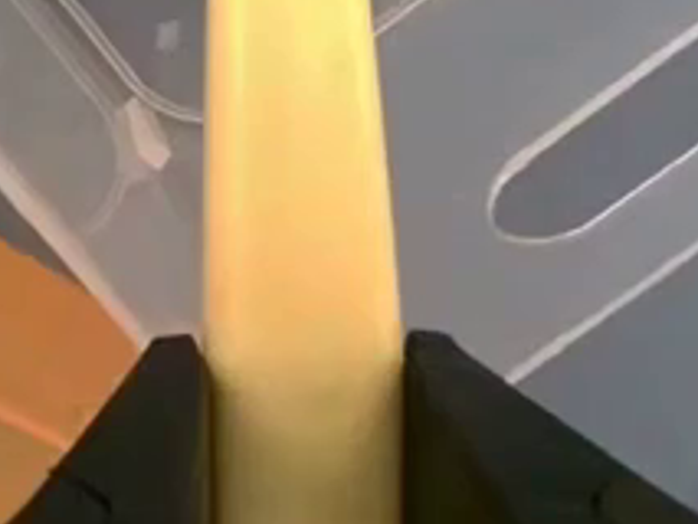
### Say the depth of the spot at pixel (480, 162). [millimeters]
It's roughly 205 mm from the lens.

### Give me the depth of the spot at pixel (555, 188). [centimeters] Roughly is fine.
21 cm from the camera.

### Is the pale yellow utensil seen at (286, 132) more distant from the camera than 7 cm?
yes

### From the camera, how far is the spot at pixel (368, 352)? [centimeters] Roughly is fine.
Somewhere near 10 cm.

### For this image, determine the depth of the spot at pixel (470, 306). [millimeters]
About 219 mm from the camera.

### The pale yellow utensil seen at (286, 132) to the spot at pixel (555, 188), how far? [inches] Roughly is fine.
roughly 5 in

